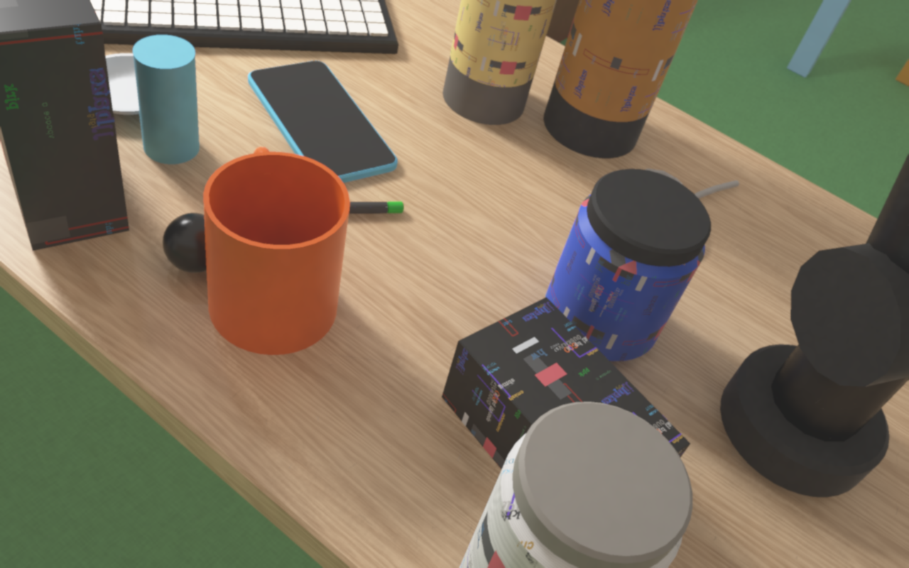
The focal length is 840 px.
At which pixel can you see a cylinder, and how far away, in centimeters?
(167,98), 59.0 centimeters

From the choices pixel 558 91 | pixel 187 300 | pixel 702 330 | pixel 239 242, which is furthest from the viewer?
pixel 558 91

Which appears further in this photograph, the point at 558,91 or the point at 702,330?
the point at 558,91

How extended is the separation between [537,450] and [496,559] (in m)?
0.055

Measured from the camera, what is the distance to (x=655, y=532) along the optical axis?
0.329 m

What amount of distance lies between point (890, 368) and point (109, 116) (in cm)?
46.2

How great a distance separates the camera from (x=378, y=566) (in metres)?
0.453

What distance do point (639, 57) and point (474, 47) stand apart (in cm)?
13.4

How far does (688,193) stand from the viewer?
544mm

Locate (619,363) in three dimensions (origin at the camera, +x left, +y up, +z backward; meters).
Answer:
(-0.114, -0.055, -0.582)

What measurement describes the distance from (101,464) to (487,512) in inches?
41.71

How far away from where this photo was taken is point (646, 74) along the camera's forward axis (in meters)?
0.677

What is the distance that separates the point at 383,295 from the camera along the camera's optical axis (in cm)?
58.4

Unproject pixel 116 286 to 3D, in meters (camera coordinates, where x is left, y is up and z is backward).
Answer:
(0.220, -0.002, -0.547)

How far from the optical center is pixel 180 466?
128.8 centimetres

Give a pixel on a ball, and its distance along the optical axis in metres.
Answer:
(186, 243), 0.538 metres

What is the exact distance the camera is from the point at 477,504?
0.489 meters

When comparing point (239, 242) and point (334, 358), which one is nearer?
point (239, 242)

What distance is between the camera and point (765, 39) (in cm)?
258.3
